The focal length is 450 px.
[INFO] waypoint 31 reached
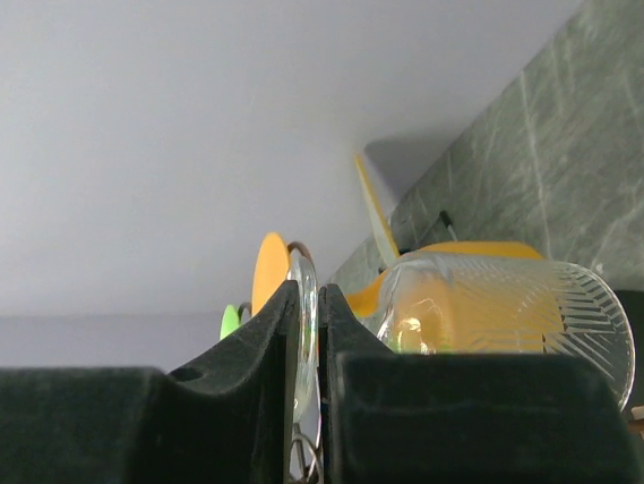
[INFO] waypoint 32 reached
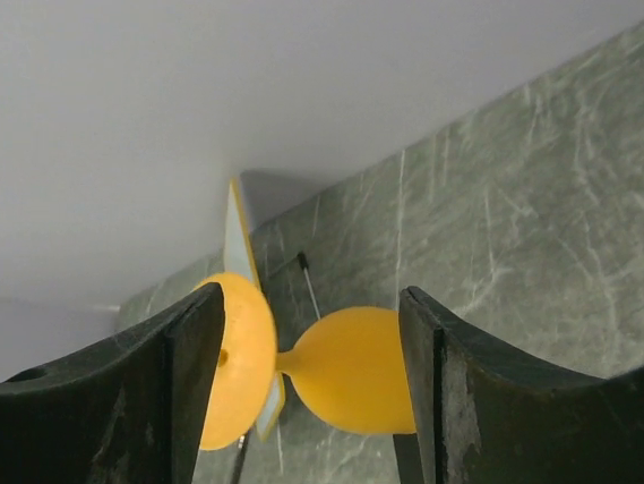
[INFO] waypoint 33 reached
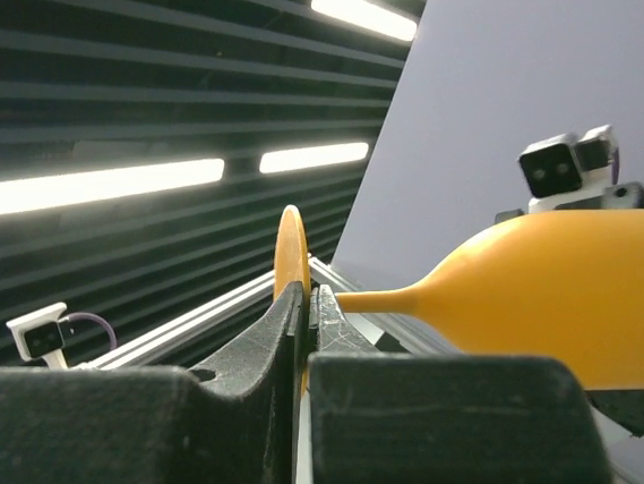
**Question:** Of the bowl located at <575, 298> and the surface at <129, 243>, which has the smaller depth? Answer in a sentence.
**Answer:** In this photo, of the bowl located at <575, 298> and the surface at <129, 243>, the one closer to the camera is the bowl located at <575, 298>.

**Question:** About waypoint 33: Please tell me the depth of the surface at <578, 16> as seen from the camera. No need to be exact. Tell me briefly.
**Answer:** The surface at <578, 16> sits 59 cm from the camera.

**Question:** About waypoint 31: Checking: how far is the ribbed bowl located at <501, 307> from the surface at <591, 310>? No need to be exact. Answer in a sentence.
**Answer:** From the ribbed bowl located at <501, 307> to the surface at <591, 310> it is 3 cm.

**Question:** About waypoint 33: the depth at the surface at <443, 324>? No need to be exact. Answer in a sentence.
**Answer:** Relative to the camera, the surface at <443, 324> sits at a depth of 17 cm.

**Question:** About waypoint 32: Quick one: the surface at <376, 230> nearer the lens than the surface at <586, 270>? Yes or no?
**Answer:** no

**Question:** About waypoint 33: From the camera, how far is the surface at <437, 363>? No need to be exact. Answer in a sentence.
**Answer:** Relative to the camera, the surface at <437, 363> sits at a depth of 3 cm.

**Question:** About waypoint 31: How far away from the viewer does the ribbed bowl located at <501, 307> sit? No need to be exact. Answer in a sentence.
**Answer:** Relative to the camera, the ribbed bowl located at <501, 307> sits at a depth of 15 cm.

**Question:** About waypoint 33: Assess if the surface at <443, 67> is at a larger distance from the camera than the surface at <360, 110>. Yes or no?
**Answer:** no

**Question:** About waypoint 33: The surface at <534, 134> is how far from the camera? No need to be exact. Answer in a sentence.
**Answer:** The distance between the lens and the surface at <534, 134> is 66 cm.

